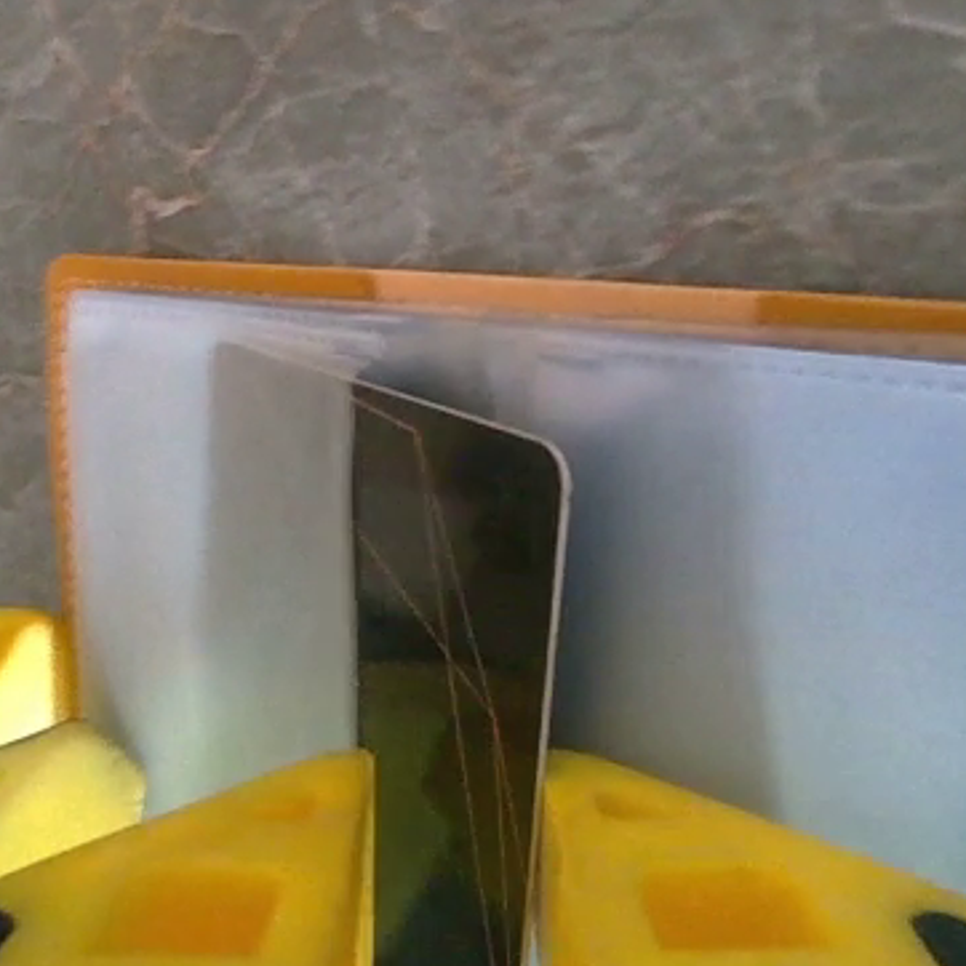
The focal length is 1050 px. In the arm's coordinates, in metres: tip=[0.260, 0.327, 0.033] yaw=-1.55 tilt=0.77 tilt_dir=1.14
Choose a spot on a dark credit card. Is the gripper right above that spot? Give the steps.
Dark credit card: pixel (452, 580)
Going straight down, the gripper lands at: (460, 802)
Gap right in the image: about -0.003 m
Gap up in the image: about 0.020 m
Image right, in the arm's axes = (cos(yaw), sin(yaw)) = (cos(-1.55), sin(-1.55)) = (0.021, -1.000)
Image up, in the arm's axes = (-sin(yaw), cos(yaw)) = (1.000, 0.021)
Move = gap right * image right + gap up * image up = -0.003 * (0.021, -1.000) + 0.020 * (1.000, 0.021) = (0.020, 0.003) m
Target = tip + move = (0.260, 0.327) + (0.020, 0.003) = (0.280, 0.330) m
Length of the move = sqrt(0.020^2 + 0.003^2) = 0.02022 m
Lined up (within 0.02 m)? 0.02022 >= 0.02, so no
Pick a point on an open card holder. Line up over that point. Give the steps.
Open card holder: pixel (660, 300)
Going straight down, the gripper lands at: (460, 802)
Gap right in the image: about 0.010 m
Gap up in the image: about 0.045 m
Image right, in the arm's axes = (cos(yaw), sin(yaw)) = (cos(-1.55), sin(-1.55)) = (0.021, -1.000)
Image up, in the arm's axes = (-sin(yaw), cos(yaw)) = (1.000, 0.021)
Move = gap right * image right + gap up * image up = 0.010 * (0.021, -1.000) + 0.045 * (1.000, 0.021) = (0.045, -0.009) m
Target = tip + move = (0.260, 0.327) + (0.045, -0.009) = (0.305, 0.318) m
Length of the move = sqrt(0.045^2 + (-0.009)^2) = 0.046 m
Lined up before the move (within 0.02 m)? 0.046 >= 0.02, so no
